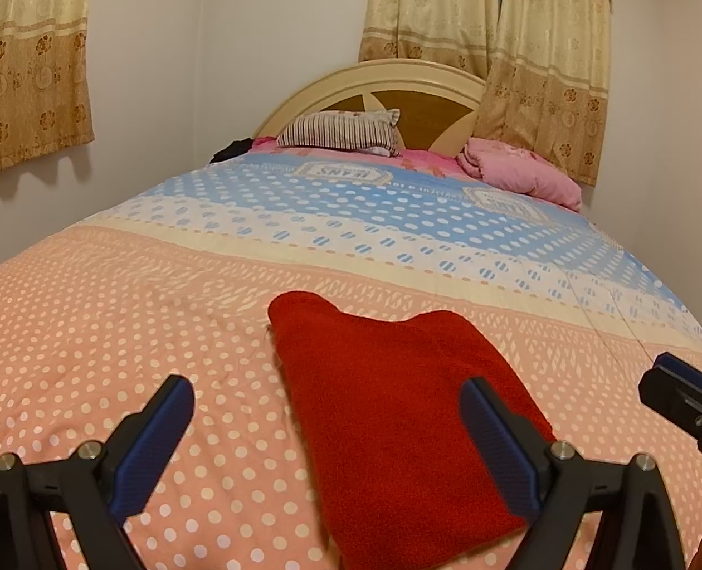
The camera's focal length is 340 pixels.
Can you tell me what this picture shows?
A robot's gripper fingers reach over a bed with a patterned pink and blue cover, where a folded red cloth lies in front and pillows rest near a curved headboard.
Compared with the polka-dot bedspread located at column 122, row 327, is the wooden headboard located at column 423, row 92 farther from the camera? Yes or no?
yes
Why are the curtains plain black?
They aren't black; the curtains are cream and golden-brown with a floral pattern.
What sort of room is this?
It looks like a bedroom, with a large bed filling most of the view.
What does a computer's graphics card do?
It processes and renders the images that are shown on the screen.
